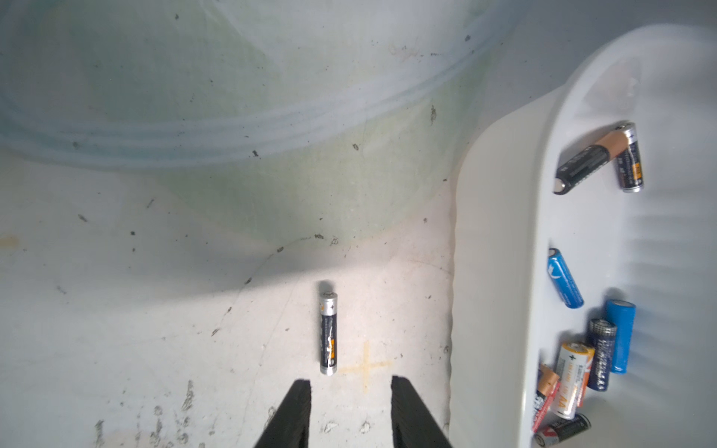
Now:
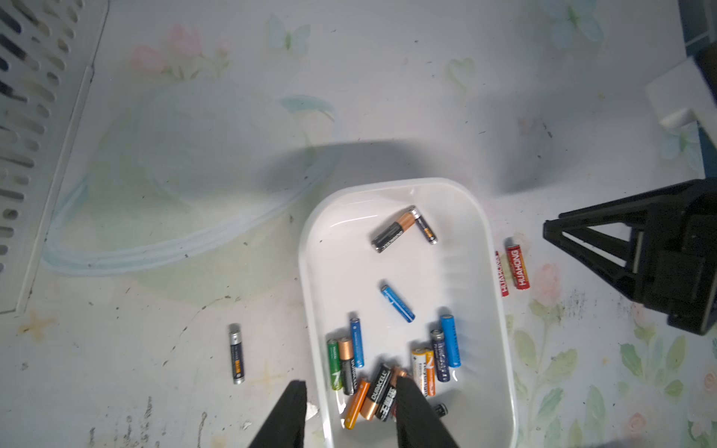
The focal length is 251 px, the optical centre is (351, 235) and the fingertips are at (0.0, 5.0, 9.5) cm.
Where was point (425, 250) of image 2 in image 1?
[615, 201]
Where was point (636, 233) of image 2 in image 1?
out of view
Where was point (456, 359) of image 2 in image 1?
[621, 363]
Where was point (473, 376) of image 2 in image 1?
[642, 388]
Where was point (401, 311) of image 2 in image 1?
[566, 289]
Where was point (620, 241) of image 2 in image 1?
out of view
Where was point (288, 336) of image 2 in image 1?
[403, 307]
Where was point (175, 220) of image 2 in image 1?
[237, 79]
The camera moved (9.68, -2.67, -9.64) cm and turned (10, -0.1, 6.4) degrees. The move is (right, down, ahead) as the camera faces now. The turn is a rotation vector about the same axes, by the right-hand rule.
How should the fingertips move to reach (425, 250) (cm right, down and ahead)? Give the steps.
In image 1: (615, 201)
Lens distortion: small
With the camera's turn undone = (615, 201) rotated by (-10, 0.1, -6.4) degrees = (608, 216)
Disparity in x = 608 - 425 = 183 px
Pixels from centre = 608 - 351 = 257 px
Depth = (focal length × move right - pixels from centre × move ahead) / disparity = (251 × 9.68 - 257 × (-9.64)) / 183 = (2429.68 - (-2477.48)) / 183 = 4907.16 / 183 = 26.8 cm
Right of the camera = (x - centre x) × depth / focal length = (425 - 351) × 26.8 / 251 = 7.9 cm
Down from the camera = (y - centre y) × depth / focal length = (250 - 235) × 26.8 / 251 = 1.6 cm
From the fingertips = (right, down, depth) - fingertips = (7.9, 1.6, 26.8) - (0.0, 5.0, 9.5) = (7.9, -3.4, 17.3) cm
Would closing now pinch that exact spot? no
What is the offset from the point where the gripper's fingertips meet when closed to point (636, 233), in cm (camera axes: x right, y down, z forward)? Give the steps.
In image 1: out of view, so can't triangulate
Estimated depth ≈ 16.4 cm
Right of the camera = (x - centre x) × depth / focal length = (636 - 351) × 16.4 / 251 = 18.6 cm
Down from the camera = (y - centre y) × depth / focal length = (233 - 235) × 16.4 / 251 = -0.1 cm
From the fingertips = (right, down, depth) - fingertips = (18.6, -0.1, 16.4) - (0.0, 5.0, 9.5) = (18.6, -5.1, 6.9) cm
Would closing now pinch that exact spot? no
